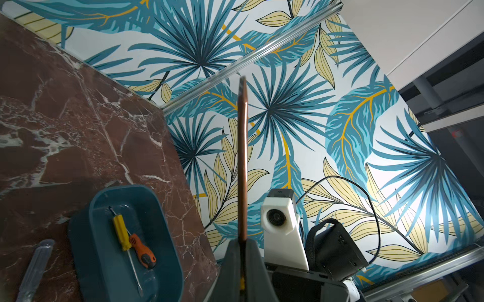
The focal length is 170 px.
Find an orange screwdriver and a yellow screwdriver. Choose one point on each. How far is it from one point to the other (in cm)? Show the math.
Orange screwdriver: pixel (145, 255), depth ≈ 36.5 cm
Yellow screwdriver: pixel (121, 232), depth ≈ 34.5 cm
Difference across the image ≈ 6.7 cm
Depth difference = 36.5 - 34.5 = 2.0 cm
Total distance = √(difference across the image² + depth difference²) = √(6.7² + 2.0²) = 7.0 cm
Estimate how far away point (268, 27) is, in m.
0.74
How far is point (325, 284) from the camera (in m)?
0.16
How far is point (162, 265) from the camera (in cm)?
38.8
